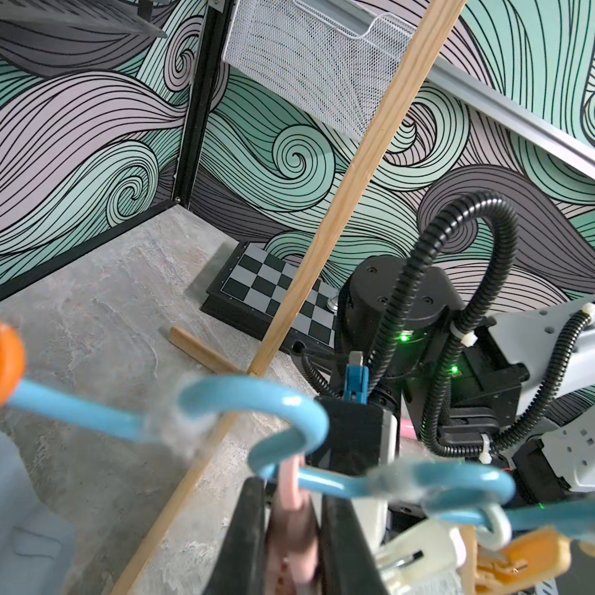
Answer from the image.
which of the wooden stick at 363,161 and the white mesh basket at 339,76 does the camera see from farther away The white mesh basket.
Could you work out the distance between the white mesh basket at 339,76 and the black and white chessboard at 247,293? 354 millimeters.
